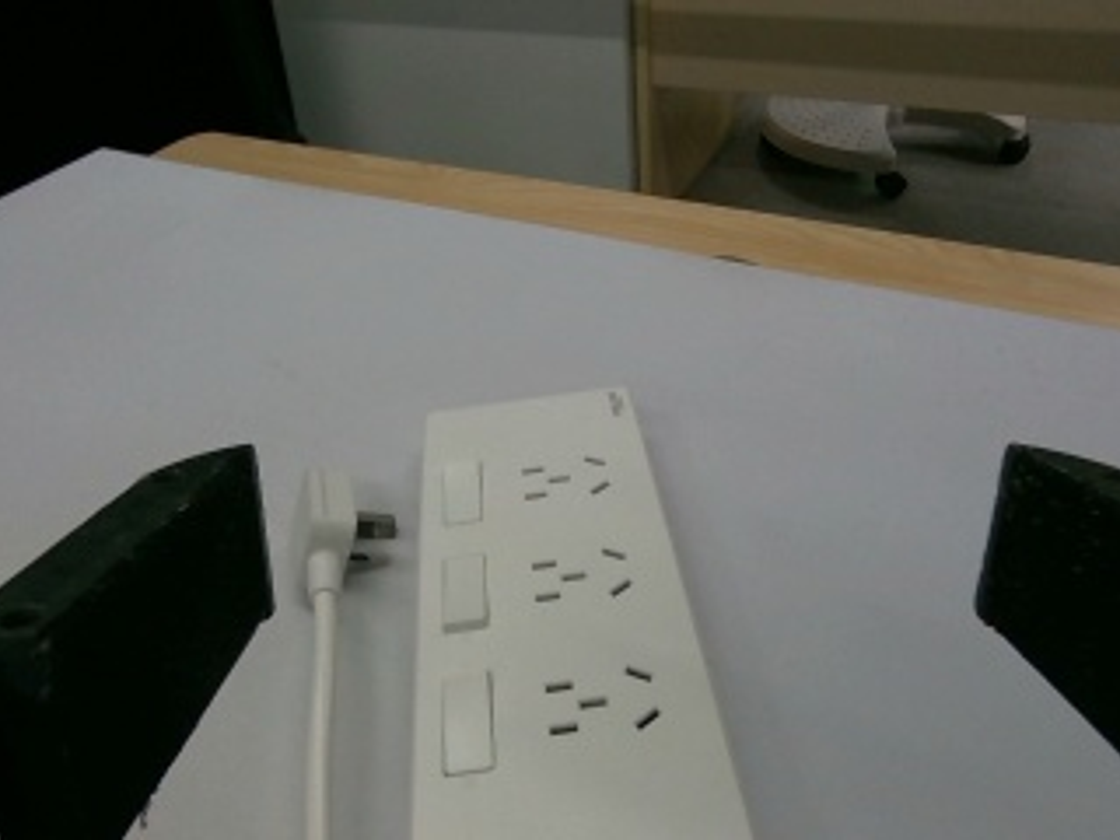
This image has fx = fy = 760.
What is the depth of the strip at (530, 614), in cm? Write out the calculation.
Real size ≈ 8.5 cm
Endpoints: (418, 614), (691, 614)
Apparent size = 691 − 418 = 273 px
Distance from the camera = focal length × real size ÷ apparent size = 760 × 8.5 ÷ 273 = 23.7 cm
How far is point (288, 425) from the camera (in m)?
0.353
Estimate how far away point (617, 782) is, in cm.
19.7
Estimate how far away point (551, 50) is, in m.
1.467
